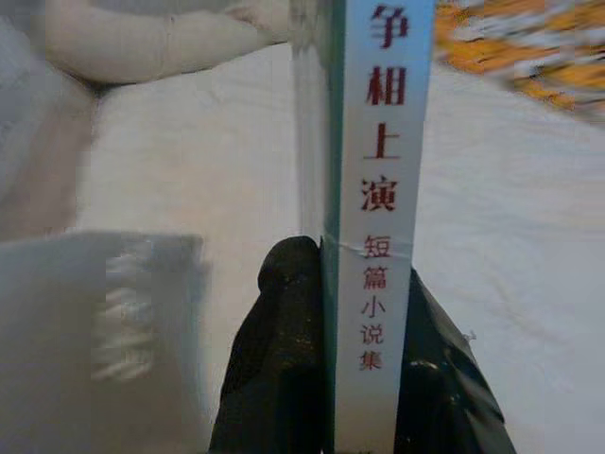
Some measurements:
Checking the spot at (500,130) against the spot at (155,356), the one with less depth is the spot at (155,356).
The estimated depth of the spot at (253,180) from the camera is 53.1 cm.
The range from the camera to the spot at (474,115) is 57.5 cm.
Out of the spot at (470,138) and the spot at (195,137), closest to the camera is the spot at (470,138).
